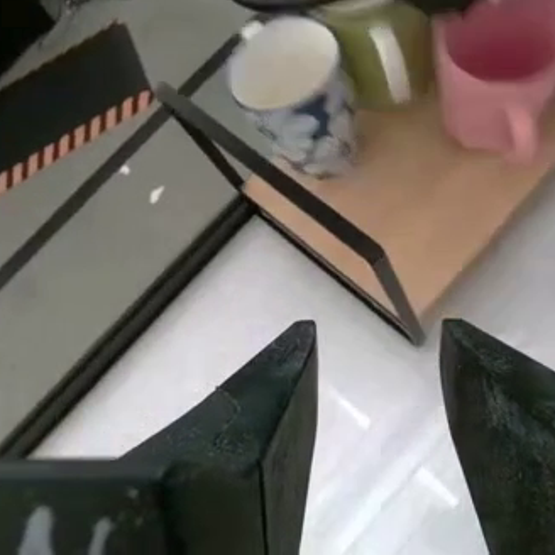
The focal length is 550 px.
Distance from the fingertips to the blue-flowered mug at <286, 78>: 12.1 in.
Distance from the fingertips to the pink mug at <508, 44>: 13.3 in.
